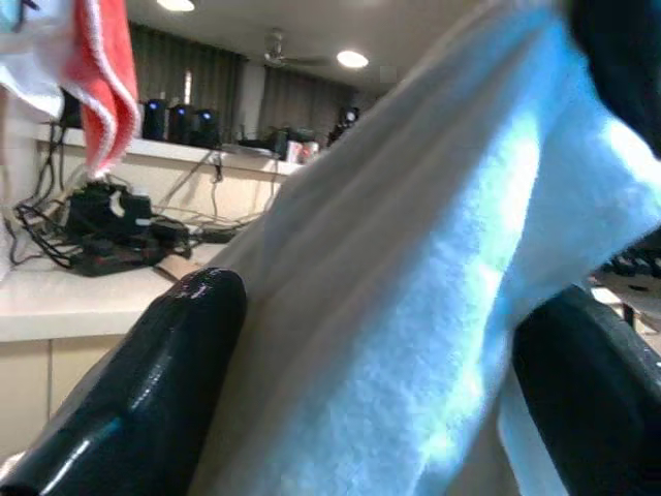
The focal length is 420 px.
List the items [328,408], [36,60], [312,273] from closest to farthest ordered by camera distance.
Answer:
[328,408]
[312,273]
[36,60]

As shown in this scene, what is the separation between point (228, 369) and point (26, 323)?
54.4 cm

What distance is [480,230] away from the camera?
64 mm

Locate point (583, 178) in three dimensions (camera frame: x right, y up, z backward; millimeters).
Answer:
(40, 11, -68)

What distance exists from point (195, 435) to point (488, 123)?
7.2cm

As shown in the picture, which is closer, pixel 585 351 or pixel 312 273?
pixel 585 351

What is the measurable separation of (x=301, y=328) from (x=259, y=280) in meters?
0.03

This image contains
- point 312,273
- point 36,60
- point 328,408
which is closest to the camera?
point 328,408

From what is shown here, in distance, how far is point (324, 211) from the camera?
10.5cm

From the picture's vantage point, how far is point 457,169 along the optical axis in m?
0.07

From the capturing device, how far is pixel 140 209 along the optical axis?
34.88 inches

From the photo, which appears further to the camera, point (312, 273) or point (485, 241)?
point (312, 273)

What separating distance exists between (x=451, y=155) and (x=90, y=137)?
0.50 meters

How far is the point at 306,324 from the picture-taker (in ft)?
0.26

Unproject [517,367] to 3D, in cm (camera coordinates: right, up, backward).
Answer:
(3.4, -2.2, -7.8)

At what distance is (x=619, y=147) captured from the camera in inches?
2.57

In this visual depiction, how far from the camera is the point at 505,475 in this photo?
0.280 feet

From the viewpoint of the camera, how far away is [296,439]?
0.06m

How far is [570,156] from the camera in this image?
6.8 cm

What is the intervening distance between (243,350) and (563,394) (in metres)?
0.06

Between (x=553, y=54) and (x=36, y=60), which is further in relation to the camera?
(x=36, y=60)

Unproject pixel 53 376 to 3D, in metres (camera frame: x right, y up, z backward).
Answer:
(-0.356, -0.164, -0.530)

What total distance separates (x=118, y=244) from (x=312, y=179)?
801 millimetres
